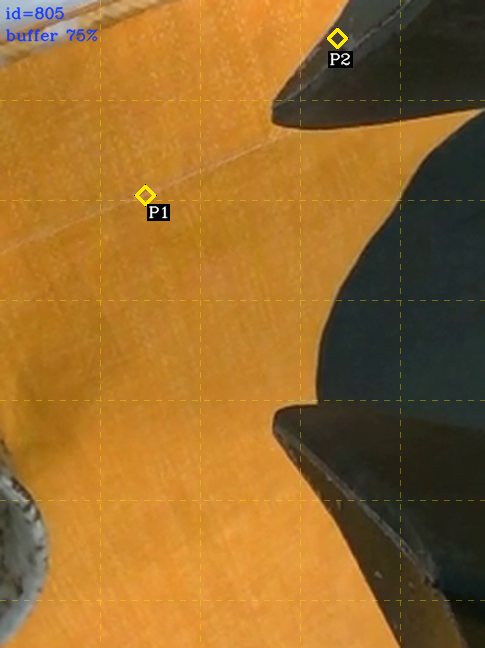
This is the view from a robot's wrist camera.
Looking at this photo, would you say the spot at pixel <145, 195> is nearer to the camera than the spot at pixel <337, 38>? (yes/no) No
